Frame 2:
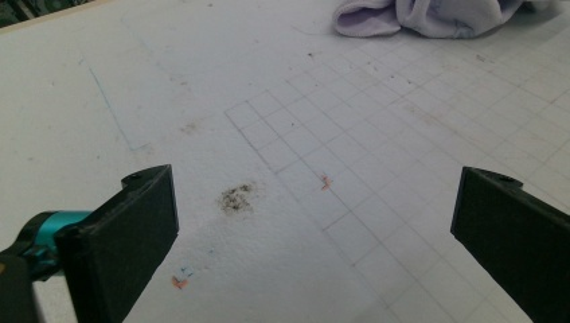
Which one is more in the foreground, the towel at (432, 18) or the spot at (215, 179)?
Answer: spot at (215, 179)
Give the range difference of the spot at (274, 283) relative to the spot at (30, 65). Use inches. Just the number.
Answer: -5
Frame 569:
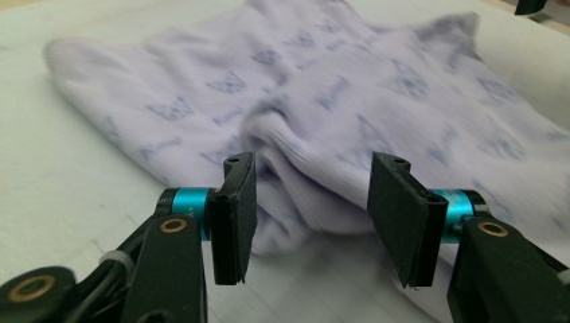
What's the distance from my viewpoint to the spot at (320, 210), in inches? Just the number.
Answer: 6
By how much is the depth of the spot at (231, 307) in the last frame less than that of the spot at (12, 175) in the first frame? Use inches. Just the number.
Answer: 2
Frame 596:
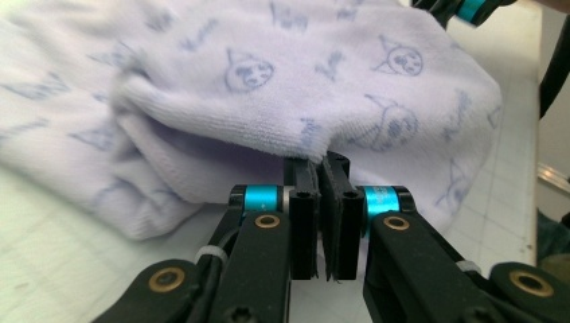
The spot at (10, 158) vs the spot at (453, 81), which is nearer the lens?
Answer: spot at (453, 81)
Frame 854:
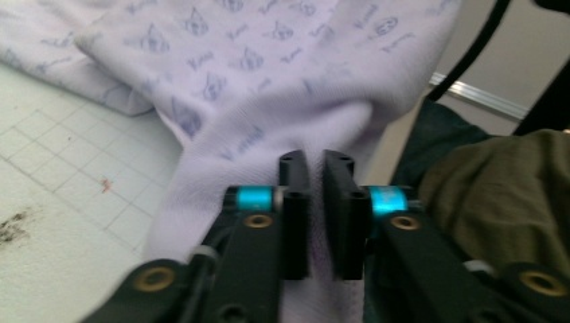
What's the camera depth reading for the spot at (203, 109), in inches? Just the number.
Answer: 7
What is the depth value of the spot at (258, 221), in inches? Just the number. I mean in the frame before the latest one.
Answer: 3
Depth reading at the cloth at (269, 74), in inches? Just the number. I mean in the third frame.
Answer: 5
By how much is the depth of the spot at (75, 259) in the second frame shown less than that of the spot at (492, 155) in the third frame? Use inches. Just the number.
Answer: 3
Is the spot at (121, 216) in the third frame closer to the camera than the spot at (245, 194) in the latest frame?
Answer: no
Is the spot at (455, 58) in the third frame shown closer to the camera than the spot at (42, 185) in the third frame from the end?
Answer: yes
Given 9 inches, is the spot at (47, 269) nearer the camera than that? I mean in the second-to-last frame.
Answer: yes
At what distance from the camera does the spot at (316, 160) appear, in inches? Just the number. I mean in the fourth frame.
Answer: 5
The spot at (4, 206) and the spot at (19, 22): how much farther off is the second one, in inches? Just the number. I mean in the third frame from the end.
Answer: 4
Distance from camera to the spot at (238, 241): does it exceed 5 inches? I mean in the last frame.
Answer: no
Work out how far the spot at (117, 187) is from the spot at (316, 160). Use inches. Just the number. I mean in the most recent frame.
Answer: 6
